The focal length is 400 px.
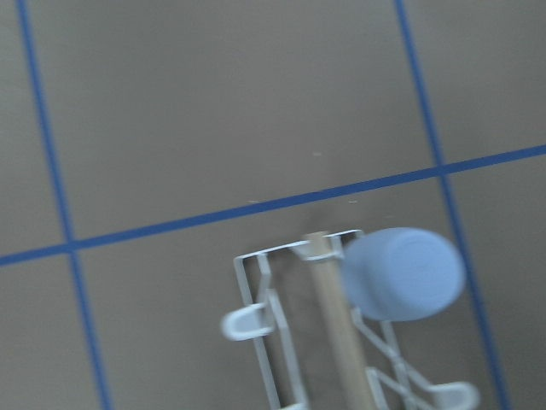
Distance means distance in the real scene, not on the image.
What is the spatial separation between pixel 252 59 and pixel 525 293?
38.1 centimetres

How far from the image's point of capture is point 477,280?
41.6 centimetres

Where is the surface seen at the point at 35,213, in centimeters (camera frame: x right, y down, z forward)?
(-25.4, 0.8, 42.2)

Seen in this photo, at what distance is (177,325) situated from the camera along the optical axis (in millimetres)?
415

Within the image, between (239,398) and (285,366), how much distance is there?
2.27 inches

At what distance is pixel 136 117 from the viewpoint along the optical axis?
427 millimetres

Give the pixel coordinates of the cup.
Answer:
(403, 273)

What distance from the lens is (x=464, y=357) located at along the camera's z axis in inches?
16.18

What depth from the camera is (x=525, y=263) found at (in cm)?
41.6

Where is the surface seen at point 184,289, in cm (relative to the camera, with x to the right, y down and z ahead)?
(-9.3, 8.8, 41.7)

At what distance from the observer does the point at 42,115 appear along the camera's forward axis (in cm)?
42.7

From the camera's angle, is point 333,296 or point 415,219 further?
point 415,219

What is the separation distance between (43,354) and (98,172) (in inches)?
7.86

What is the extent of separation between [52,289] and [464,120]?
1.556 ft

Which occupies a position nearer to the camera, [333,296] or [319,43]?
[333,296]

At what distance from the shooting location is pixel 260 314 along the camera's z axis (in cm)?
25.9

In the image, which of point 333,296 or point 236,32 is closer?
point 333,296

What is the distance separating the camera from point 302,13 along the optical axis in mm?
431
